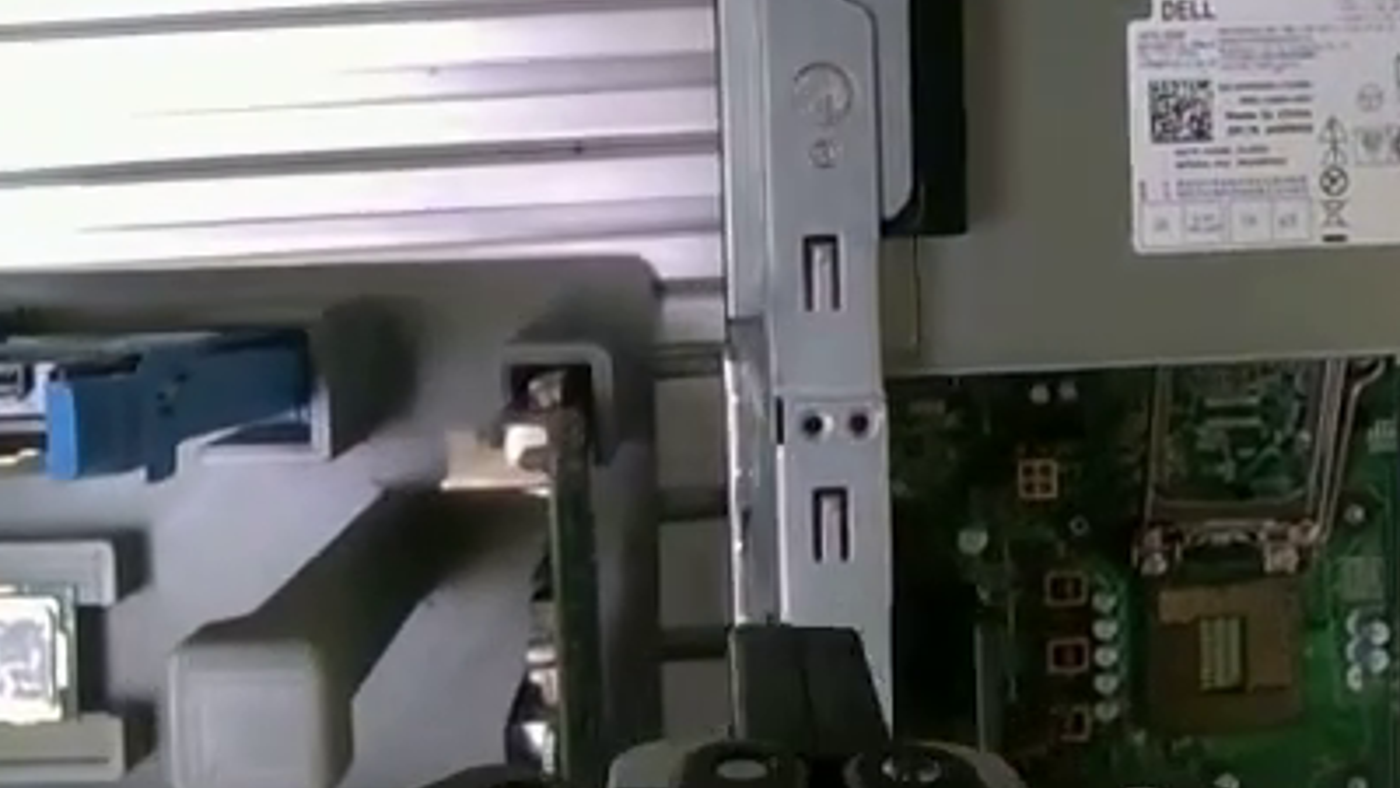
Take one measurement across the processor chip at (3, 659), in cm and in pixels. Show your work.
True span ≈ 3.6 cm
Endpoints: (3, 586), (3, 723)
Span in the image = 723 − 586 = 137 px
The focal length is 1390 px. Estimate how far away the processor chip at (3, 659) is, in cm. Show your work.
Depth = focal length × true span / span in the image = 1390 × 3.6 / 137 = 36.5 cm
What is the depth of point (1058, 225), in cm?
22.3
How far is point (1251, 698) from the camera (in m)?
0.373
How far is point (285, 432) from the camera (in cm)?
33.9
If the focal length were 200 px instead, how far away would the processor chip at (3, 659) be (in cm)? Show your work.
Depth = focal length × true span / span in the image = 200 × 3.6 / 137 = 5.3 cm
